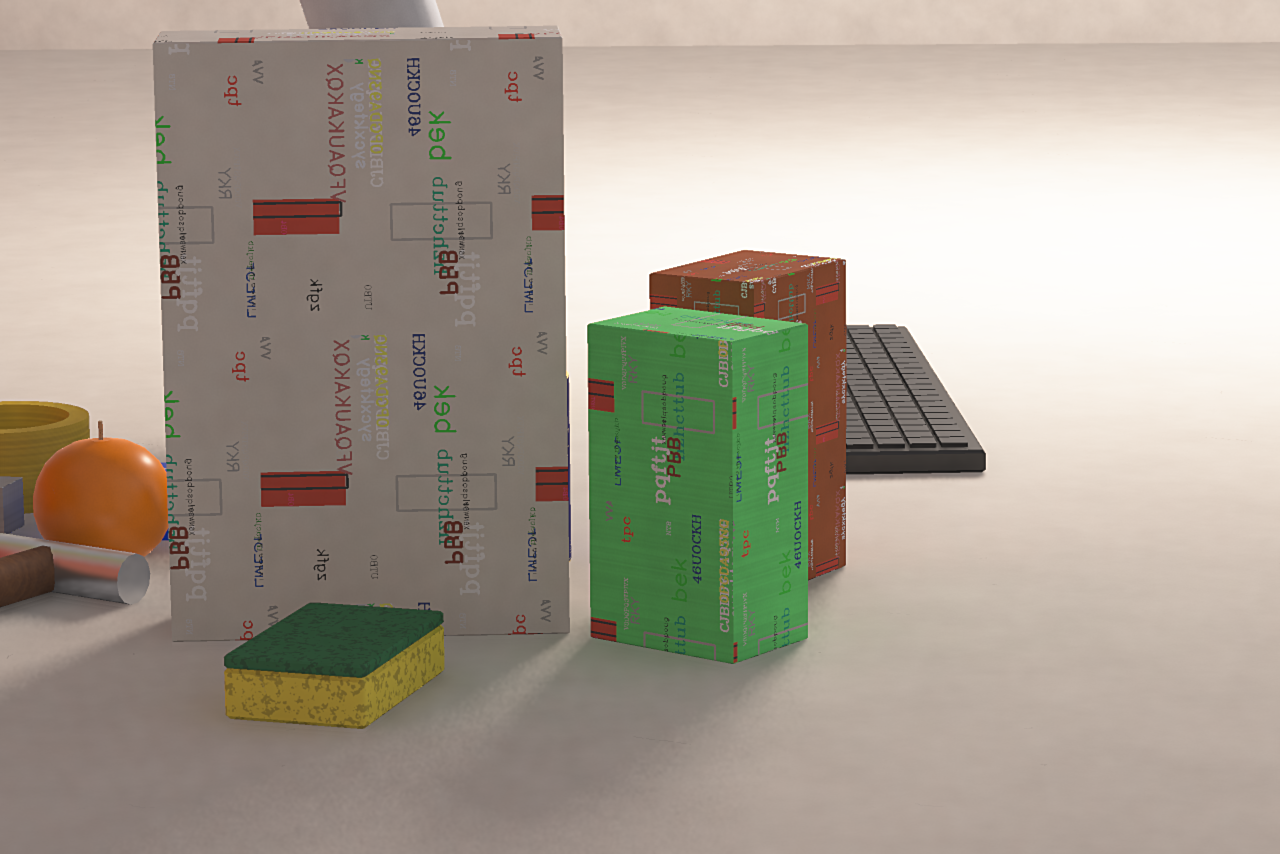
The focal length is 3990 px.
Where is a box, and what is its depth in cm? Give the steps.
Position in the image: (364, 325)
Opposite edges: (357, 28), (365, 605)
Size in pixels = √((365 − 357)² + (605 − 28)²) = 577 px
Real size ≈ 28.9 cm
Distance from the camera = focal length × real size ÷ size in pixels = 3990 × 28.9 ÷ 577 = 199.8 cm
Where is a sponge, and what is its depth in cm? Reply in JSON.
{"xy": [334, 665], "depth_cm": 184.2}
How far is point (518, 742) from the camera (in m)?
1.822
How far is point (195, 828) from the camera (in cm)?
169.5
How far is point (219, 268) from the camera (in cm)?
197.1
